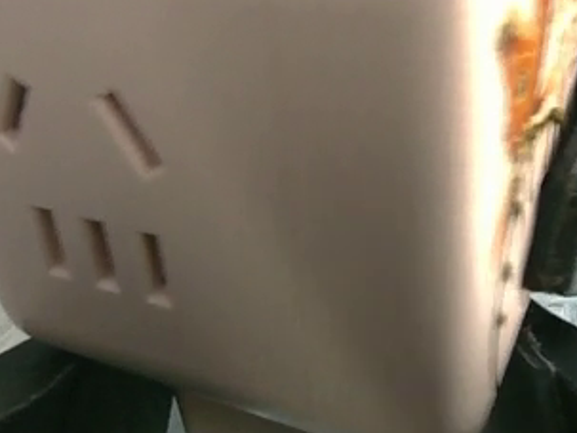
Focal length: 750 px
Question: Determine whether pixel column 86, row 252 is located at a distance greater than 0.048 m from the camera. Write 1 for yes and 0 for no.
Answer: 1

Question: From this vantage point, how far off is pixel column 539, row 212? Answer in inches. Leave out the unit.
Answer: 3.3

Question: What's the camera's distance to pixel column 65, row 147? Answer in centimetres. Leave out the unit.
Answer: 7.6

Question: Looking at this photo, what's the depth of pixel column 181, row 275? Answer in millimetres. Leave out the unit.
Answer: 78

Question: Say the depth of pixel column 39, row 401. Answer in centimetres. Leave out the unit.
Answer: 7.9

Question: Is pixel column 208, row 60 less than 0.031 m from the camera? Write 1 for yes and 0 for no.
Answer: 0

